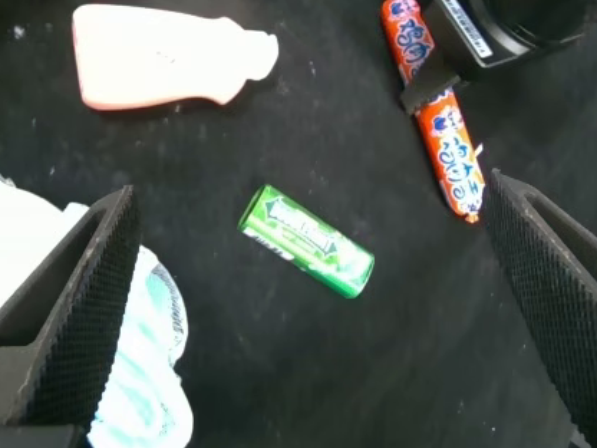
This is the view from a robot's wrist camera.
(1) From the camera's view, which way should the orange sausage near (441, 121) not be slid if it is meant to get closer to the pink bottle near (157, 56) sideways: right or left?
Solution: right
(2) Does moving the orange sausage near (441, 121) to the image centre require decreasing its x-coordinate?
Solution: yes
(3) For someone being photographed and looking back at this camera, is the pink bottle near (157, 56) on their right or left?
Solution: right
